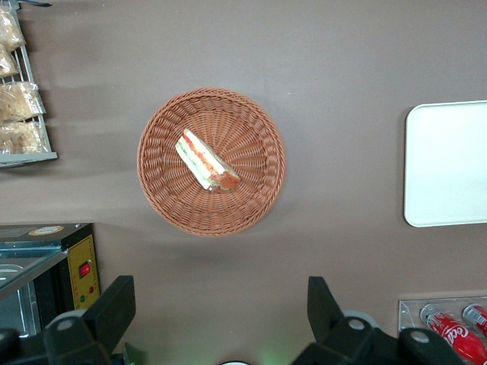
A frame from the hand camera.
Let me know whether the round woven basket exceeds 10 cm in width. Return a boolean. true
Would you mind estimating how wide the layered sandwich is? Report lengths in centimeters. roughly 5.4 cm
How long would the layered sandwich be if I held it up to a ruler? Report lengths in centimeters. roughly 14.8 cm
